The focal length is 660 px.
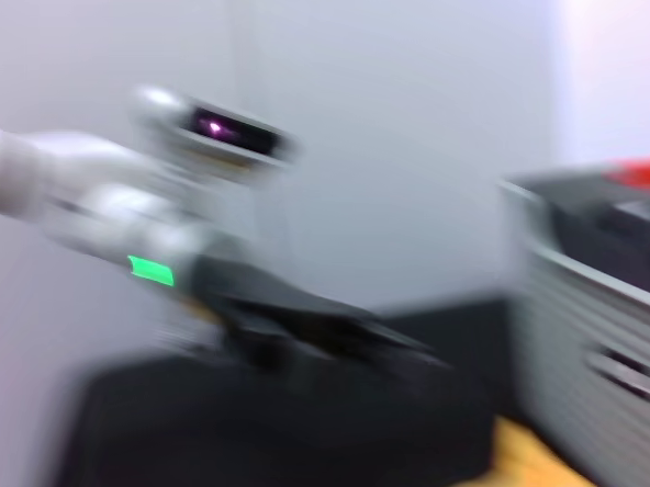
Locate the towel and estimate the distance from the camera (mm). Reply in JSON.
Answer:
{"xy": [528, 467], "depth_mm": 461}

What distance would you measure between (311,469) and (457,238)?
431mm

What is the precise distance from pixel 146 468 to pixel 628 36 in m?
0.609

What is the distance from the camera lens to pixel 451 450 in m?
0.489

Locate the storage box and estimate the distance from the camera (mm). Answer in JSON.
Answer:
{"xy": [595, 335], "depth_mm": 393}

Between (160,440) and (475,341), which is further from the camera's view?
(475,341)

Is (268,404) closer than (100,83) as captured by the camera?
Yes

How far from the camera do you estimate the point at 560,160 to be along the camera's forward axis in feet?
2.642

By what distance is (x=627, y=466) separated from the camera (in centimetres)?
38.9

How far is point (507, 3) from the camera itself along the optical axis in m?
0.777

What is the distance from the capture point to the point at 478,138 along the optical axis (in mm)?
808

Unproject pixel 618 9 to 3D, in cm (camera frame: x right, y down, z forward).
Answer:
(30.1, -24.0, 68.6)

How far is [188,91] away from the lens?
683mm

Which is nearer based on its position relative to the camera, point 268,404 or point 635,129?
point 268,404

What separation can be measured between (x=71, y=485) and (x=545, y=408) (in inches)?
13.30

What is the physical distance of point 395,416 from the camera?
53.8 cm

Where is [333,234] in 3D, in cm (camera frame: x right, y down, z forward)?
(1.0, -1.1, 77.7)

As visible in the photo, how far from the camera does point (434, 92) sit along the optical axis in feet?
2.538

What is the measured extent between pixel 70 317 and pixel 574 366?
51.4cm
